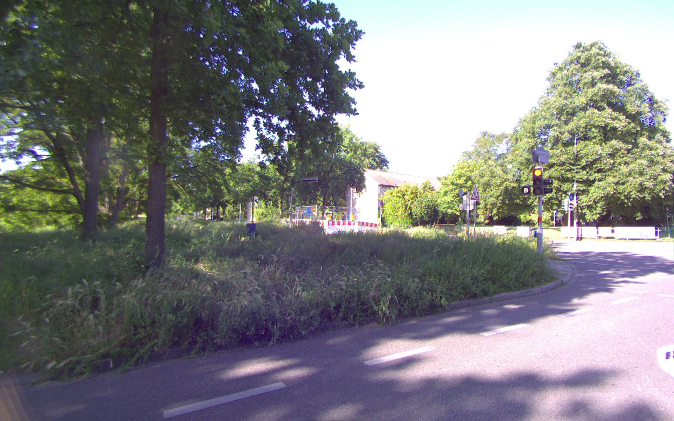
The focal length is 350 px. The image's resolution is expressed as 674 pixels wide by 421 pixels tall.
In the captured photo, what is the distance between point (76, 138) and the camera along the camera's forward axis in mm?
16687

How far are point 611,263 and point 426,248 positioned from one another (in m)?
7.86

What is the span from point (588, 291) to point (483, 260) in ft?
7.21

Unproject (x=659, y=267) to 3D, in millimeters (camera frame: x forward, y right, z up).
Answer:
(10723, 9917, -1633)

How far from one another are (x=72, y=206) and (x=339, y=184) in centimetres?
2139

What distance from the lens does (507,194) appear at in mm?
32407

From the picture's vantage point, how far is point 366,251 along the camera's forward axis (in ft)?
27.1

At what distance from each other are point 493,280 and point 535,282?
1.46 meters

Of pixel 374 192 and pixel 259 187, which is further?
pixel 374 192

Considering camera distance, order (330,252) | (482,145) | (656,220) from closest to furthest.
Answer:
(330,252)
(656,220)
(482,145)

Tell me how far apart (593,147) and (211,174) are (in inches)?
1235

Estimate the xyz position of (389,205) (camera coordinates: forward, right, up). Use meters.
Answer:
(47.67, 6.85, 1.01)

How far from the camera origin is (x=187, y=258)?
7194 mm

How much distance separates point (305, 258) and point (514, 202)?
31.0 m

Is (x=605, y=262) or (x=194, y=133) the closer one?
(x=194, y=133)

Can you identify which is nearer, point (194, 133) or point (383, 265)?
point (383, 265)

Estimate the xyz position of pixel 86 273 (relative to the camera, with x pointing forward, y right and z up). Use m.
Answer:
(4.70, -3.44, -0.79)

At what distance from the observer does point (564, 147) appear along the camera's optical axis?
28565 millimetres

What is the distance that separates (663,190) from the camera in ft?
80.2

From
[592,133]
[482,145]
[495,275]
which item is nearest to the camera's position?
[495,275]

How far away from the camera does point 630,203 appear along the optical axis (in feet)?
87.8

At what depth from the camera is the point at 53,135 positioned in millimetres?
18420

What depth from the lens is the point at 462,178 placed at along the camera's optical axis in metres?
40.2
